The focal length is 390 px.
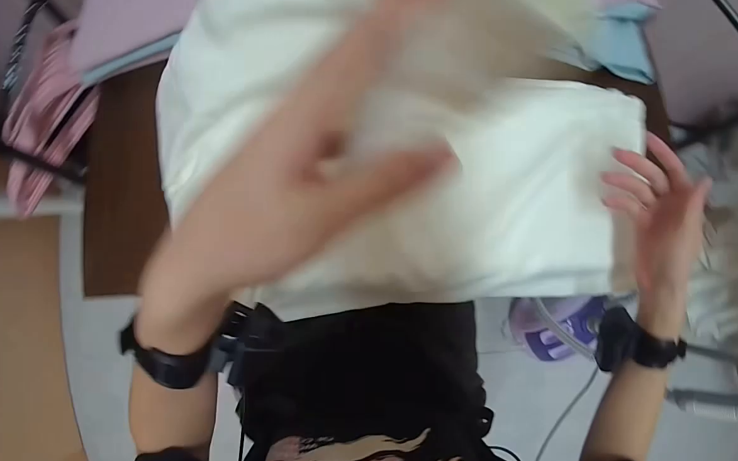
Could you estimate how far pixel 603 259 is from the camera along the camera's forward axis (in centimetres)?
37.9

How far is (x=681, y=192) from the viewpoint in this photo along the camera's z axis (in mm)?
270

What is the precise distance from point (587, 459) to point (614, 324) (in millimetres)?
177

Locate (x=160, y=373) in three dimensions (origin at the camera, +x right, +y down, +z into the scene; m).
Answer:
(-0.123, 0.077, 0.188)

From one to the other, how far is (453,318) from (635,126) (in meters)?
0.377

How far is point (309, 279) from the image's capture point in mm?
391

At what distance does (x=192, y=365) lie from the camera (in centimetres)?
19.4

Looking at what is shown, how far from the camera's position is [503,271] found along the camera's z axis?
1.249 ft

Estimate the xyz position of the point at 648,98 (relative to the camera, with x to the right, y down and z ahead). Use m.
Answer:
(0.364, -0.195, 0.398)

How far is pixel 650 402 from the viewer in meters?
0.295

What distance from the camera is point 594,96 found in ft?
1.228

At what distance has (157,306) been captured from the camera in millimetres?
157

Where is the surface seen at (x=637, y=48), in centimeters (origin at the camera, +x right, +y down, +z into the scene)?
(34.8, -26.4, 38.5)

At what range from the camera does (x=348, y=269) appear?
38.1 cm
